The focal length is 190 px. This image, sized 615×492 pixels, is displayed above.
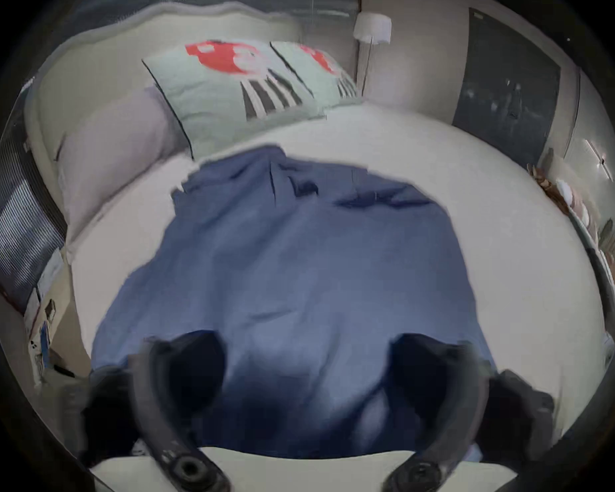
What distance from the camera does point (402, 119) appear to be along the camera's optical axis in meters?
0.598

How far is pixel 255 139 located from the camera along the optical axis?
351mm

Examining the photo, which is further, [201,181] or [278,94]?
[278,94]

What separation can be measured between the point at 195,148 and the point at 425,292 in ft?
1.335

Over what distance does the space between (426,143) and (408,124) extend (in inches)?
9.02

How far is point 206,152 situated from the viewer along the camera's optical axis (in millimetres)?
297

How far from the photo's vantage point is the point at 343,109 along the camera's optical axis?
61.9 cm

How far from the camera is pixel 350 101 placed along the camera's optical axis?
677mm

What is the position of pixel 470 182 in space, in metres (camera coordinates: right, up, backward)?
(0.329, 0.130, -0.274)

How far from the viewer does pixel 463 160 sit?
35.8 cm

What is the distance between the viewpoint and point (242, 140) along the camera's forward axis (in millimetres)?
335

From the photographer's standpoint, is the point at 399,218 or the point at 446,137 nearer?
the point at 399,218

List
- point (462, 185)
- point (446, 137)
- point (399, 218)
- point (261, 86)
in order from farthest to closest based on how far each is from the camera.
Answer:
point (446, 137) > point (261, 86) > point (462, 185) > point (399, 218)

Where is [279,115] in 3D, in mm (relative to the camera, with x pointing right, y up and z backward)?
(-64, 299, -364)

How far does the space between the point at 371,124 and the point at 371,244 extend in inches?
20.03

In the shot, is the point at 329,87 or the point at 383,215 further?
the point at 329,87

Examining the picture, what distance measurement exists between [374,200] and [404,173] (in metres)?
0.141

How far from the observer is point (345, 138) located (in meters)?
0.359

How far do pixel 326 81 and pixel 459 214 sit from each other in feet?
2.387

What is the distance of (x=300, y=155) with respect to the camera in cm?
29.6

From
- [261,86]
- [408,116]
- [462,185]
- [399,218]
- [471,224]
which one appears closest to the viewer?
[399,218]

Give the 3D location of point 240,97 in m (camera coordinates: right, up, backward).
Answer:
(-0.138, 0.308, -0.296)

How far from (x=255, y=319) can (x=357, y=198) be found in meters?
0.140
